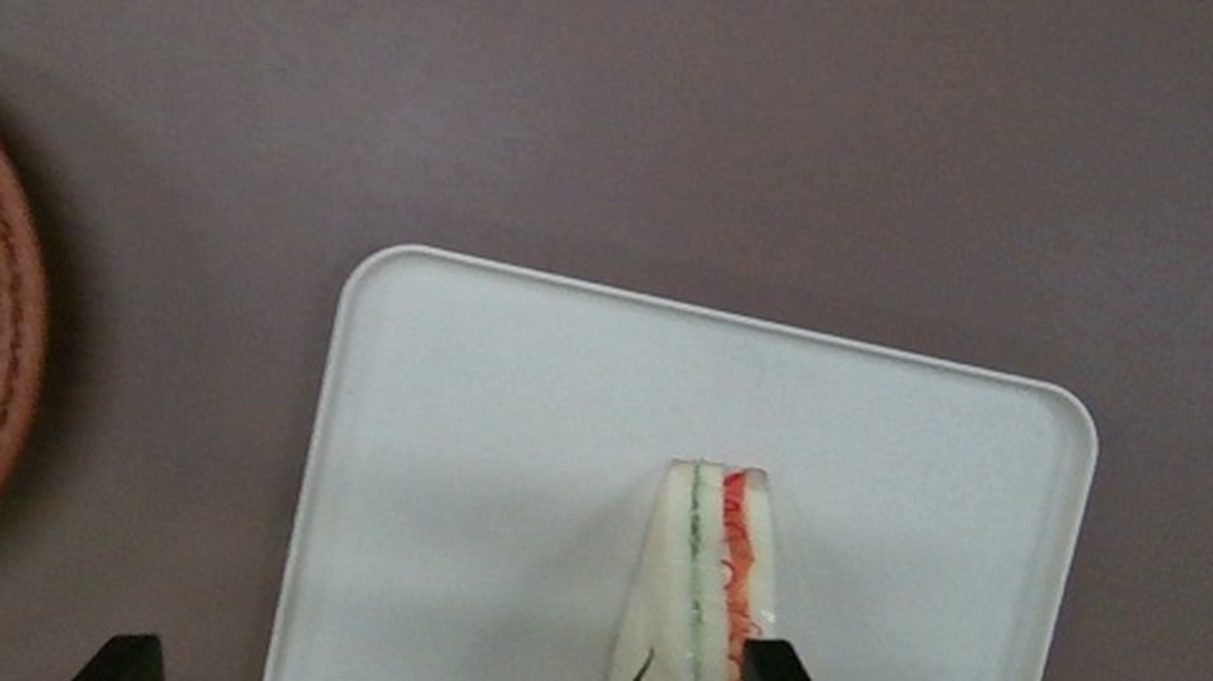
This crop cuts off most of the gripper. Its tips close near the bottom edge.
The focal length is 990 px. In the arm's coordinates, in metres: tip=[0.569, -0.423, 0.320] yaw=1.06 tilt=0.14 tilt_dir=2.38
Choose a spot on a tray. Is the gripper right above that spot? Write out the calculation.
Tray: pixel (477, 477)
Spot straight below the gripper: (482, 425)
Error right in the picture ≈ -0.004 m
Error up in the picture ≈ -0.026 m
Picture right, in the arm's axes = (cos(yaw), sin(yaw)) = (cos(1.06), sin(1.06)) = (0.489, 0.872)
Picture up, in the arm's axes = (-sin(yaw), cos(yaw)) = (-0.872, 0.489)
Move = error right · picture right + error up · picture up = -0.004 · (0.489, 0.872) + (-0.026) · (-0.872, 0.489) = (0.021, -0.016) m
Goal = tip + move = (0.569, -0.423) + (0.021, -0.016) = (0.590, -0.439) m
Length of the move = √(0.021² + (-0.016)²) = 0.026 m
Lined up (within 0.02 m)? 0.026 ≥ 0.02, so no
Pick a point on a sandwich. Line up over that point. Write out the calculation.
Sandwich: pixel (692, 608)
Spot straight below the gripper: (482, 425)
Error right in the picture ≈ 0.096 m
Error up in the picture ≈ -0.083 m
Picture right, in the arm's axes = (cos(yaw), sin(yaw)) = (cos(1.06), sin(1.06)) = (0.489, 0.872)
Picture up, in the arm's axes = (-sin(yaw), cos(yaw)) = (-0.872, 0.489)
Move = error right · picture right + error up · picture up = 0.096 · (0.489, 0.872) + (-0.083) · (-0.872, 0.489) = (0.119, 0.043) m
Goal = tip + move = (0.569, -0.423) + (0.119, 0.043) = (0.688, -0.380) m
Length of the move = √(0.119² + 0.043²) = 0.127 m
Lined up to begin with (within 0.02 m)? 0.127 ≥ 0.02, so no
